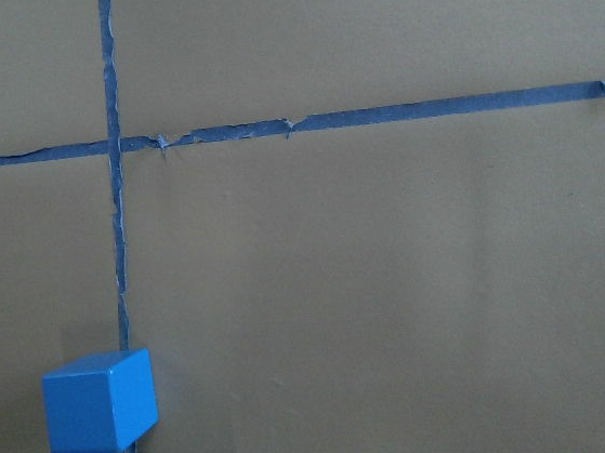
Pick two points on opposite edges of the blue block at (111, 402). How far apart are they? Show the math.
Real size ≈ 6.7 cm
Endpoints: (45, 411), (154, 397)
Apparent size = √((154 − 45)² + (411 − 397)²) = 110 px
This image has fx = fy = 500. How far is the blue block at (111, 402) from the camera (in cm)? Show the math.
Distance = focal length × real size ÷ apparent size = 500 × 6.7 ÷ 110 = 30.5 cm
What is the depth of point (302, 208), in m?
0.32
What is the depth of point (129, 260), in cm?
35.0
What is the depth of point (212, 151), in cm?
33.7
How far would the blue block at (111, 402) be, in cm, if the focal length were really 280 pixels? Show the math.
Distance = focal length × real size ÷ apparent size = 280 × 6.7 ÷ 110 = 17.1 cm
